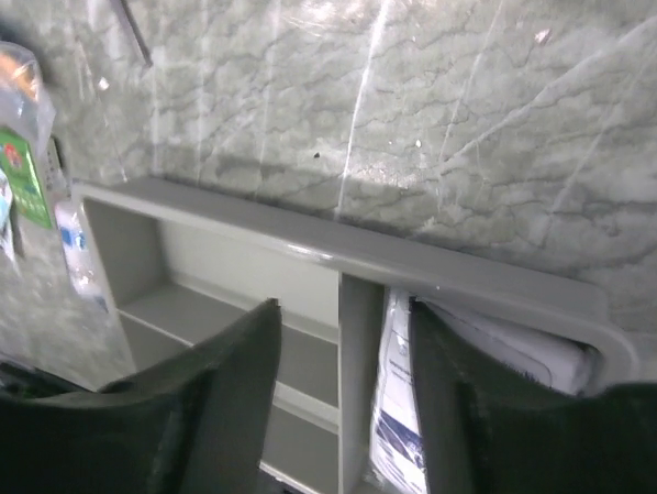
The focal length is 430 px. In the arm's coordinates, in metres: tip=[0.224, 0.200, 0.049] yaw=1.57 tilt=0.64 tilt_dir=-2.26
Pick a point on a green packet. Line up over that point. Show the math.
Green packet: at (18, 164)
Spot straight below the gripper: (348, 304)
Offset right in the picture ≈ -0.232 m
Offset up in the picture ≈ 0.017 m
Picture right, in the arm's axes = (cos(yaw), sin(yaw)) = (cos(1.57), sin(1.57)) = (0.001, 1.000)
Picture up, in the arm's axes = (-sin(yaw), cos(yaw)) = (-1.000, 0.001)
Move = offset right × picture right + offset up × picture up = -0.232 × (0.001, 1.000) + 0.017 × (-1.000, 0.001) = (-0.017, -0.232) m
New position = tip + move = (0.224, 0.200) + (-0.017, -0.232) = (0.207, -0.032) m
Length of the move = √((-0.017)² + (-0.232)²) = 0.233 m
Lined up before the move (within 0.02 m)? 0.233 ≥ 0.02, so no
